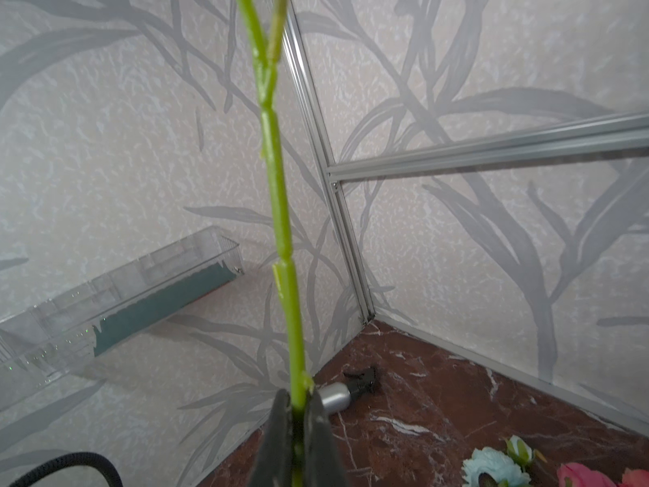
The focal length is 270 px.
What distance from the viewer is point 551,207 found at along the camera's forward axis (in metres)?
0.41

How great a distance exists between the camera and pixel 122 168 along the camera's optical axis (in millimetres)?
426

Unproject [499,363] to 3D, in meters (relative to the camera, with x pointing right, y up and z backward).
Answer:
(0.338, -0.220, -0.578)

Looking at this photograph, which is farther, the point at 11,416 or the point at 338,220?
the point at 338,220

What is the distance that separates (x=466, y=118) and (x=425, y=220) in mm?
185

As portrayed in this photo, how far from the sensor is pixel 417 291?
0.66 m

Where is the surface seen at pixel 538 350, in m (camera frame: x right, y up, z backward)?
(0.365, -0.174, -0.518)

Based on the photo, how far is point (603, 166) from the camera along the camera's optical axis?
1.187 feet

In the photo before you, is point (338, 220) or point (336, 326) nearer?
point (338, 220)

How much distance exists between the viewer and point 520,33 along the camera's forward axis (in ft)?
1.17

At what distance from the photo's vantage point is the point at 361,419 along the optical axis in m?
0.53

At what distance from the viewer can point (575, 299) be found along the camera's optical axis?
0.44m

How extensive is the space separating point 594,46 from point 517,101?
2.93 inches

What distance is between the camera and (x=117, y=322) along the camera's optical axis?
15.82 inches

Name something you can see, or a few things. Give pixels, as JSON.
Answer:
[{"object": "green stem", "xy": [285, 235]}]

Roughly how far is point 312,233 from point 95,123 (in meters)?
0.47

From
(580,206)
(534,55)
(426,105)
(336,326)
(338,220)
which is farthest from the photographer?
(336,326)

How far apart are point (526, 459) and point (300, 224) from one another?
0.53 meters
